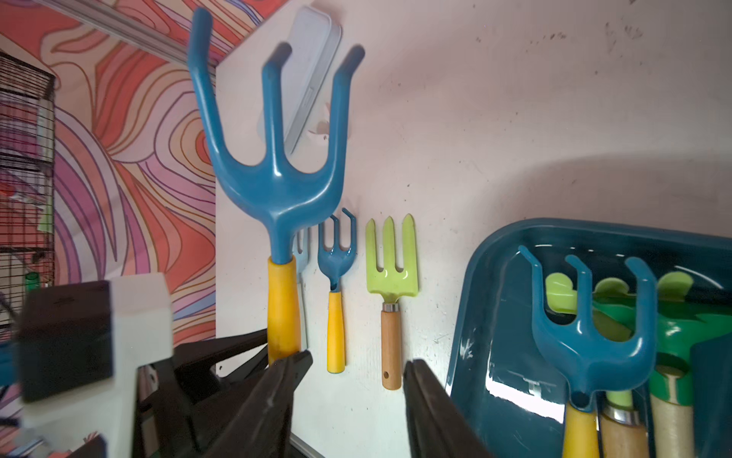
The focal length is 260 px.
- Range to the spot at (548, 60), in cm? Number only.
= 22.9
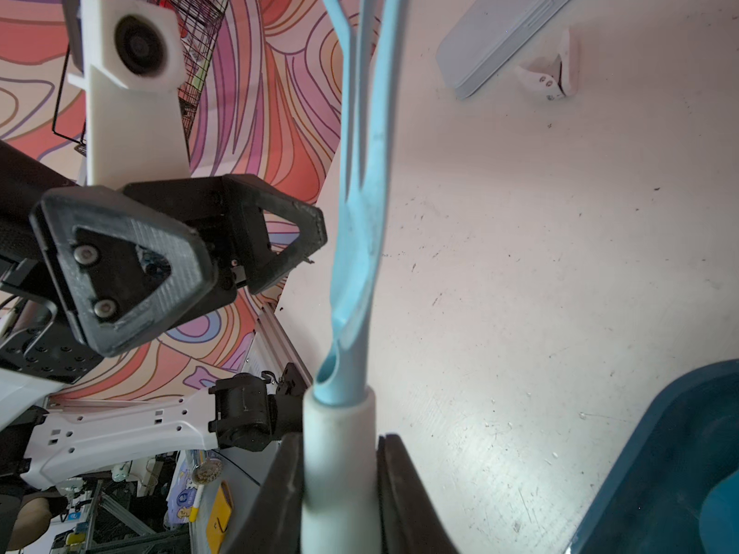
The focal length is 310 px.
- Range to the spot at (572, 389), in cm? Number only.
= 25.7
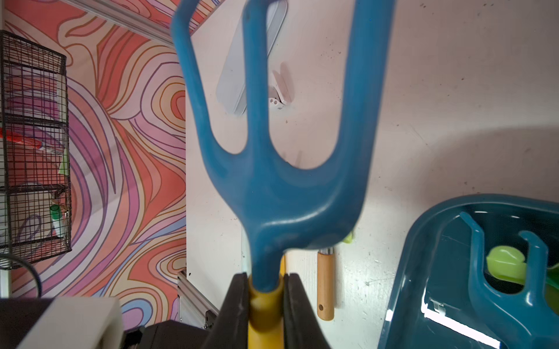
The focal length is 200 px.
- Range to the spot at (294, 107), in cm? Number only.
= 32.6
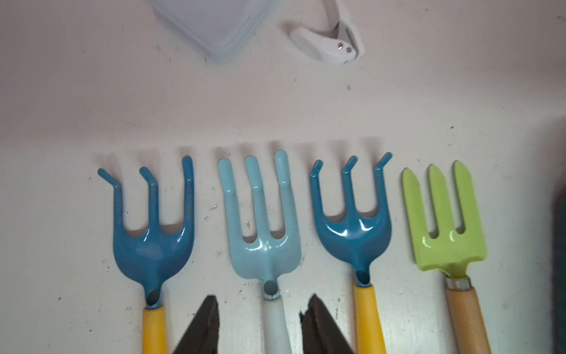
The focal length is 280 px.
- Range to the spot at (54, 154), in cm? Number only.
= 23.6
